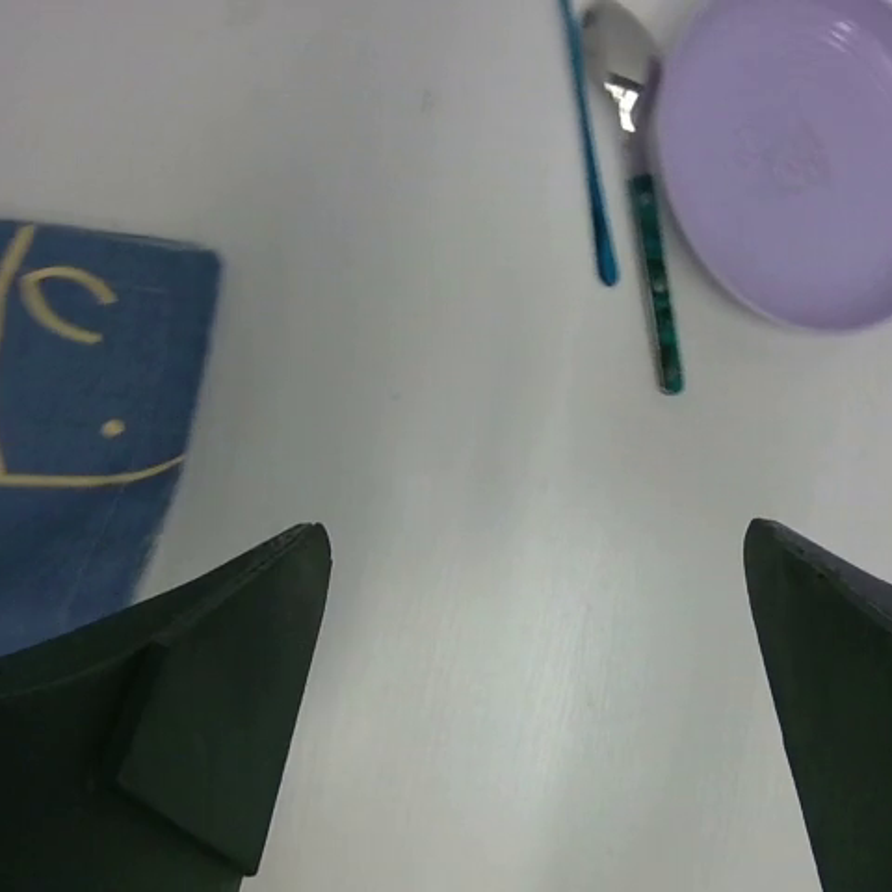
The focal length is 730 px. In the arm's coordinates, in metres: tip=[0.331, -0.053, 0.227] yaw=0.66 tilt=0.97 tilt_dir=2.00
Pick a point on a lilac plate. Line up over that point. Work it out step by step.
Lilac plate: at (811, 147)
Spot straight below the gripper: (403, 514)
Gap right in the image: about 0.233 m
Gap up in the image: about 0.209 m
Image right, in the arm's axes = (cos(yaw), sin(yaw)) = (cos(0.66), sin(0.66)) = (0.790, 0.613)
Image up, in the arm's axes = (-sin(yaw), cos(yaw)) = (-0.613, 0.790)
Move = gap right * image right + gap up * image up = 0.233 * (0.790, 0.613) + 0.209 * (-0.613, 0.790) = (0.056, 0.308) m
Target = tip + move = (0.331, -0.053) + (0.056, 0.308) = (0.387, 0.255) m
Distance to move = sqrt(0.056^2 + 0.308^2) = 0.313 m
Lined up before moving (within 0.02 m)? 0.313 >= 0.02, so no
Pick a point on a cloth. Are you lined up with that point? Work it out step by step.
Cloth: at (67, 335)
Spot straight below the gripper: (403, 514)
Gap right in the image: about -0.143 m
Gap up in the image: about 0.078 m
Image right, in the arm's axes = (cos(yaw), sin(yaw)) = (cos(0.66), sin(0.66)) = (0.790, 0.613)
Image up, in the arm's axes = (-sin(yaw), cos(yaw)) = (-0.613, 0.790)
Move = gap right * image right + gap up * image up = -0.143 * (0.790, 0.613) + 0.078 * (-0.613, 0.790) = (-0.161, -0.026) m
Target = tip + move = (0.331, -0.053) + (-0.161, -0.026) = (0.170, -0.079) m
Distance to move = sqrt((-0.161)^2 + (-0.026)^2) = 0.163 m
Lined up (within 0.02 m)? 0.163 >= 0.02, so no
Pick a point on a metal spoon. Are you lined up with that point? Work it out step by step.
Metal spoon: at (621, 51)
Spot straight below the gripper: (403, 514)
Gap right in the image: about 0.112 m
Gap up in the image: about 0.244 m
Image right, in the arm's axes = (cos(yaw), sin(yaw)) = (cos(0.66), sin(0.66)) = (0.790, 0.613)
Image up, in the arm's axes = (-sin(yaw), cos(yaw)) = (-0.613, 0.790)
Move = gap right * image right + gap up * image up = 0.112 * (0.790, 0.613) + 0.244 * (-0.613, 0.790) = (-0.061, 0.261) m
Target = tip + move = (0.331, -0.053) + (-0.061, 0.261) = (0.270, 0.208) m
Distance to move = sqrt((-0.061)^2 + 0.261^2) = 0.268 m
Lined up (within 0.02 m)? 0.268 >= 0.02, so no
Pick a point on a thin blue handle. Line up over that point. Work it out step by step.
Thin blue handle: at (604, 249)
Spot straight below the gripper: (403, 514)
Gap right in the image: about 0.103 m
Gap up in the image: about 0.136 m
Image right, in the arm's axes = (cos(yaw), sin(yaw)) = (cos(0.66), sin(0.66)) = (0.790, 0.613)
Image up, in the arm's axes = (-sin(yaw), cos(yaw)) = (-0.613, 0.790)
Move = gap right * image right + gap up * image up = 0.103 * (0.790, 0.613) + 0.136 * (-0.613, 0.790) = (-0.002, 0.171) m
Target = tip + move = (0.331, -0.053) + (-0.002, 0.171) = (0.329, 0.118) m
Distance to move = sqrt((-0.002)^2 + 0.171^2) = 0.171 m
Lined up before moving (within 0.02 m)? 0.171 >= 0.02, so no
